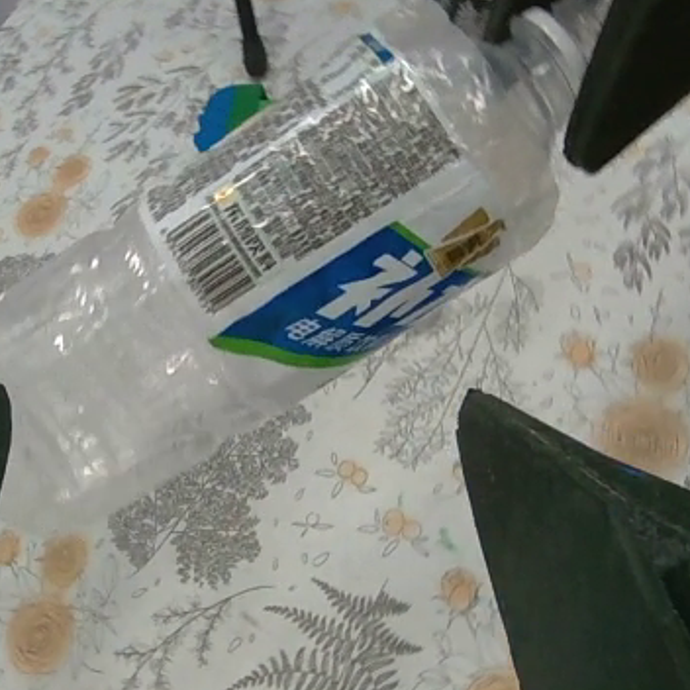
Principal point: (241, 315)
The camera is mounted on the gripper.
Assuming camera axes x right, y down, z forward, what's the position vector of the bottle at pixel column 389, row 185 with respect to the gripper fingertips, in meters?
(0.032, -0.045, 0.012)
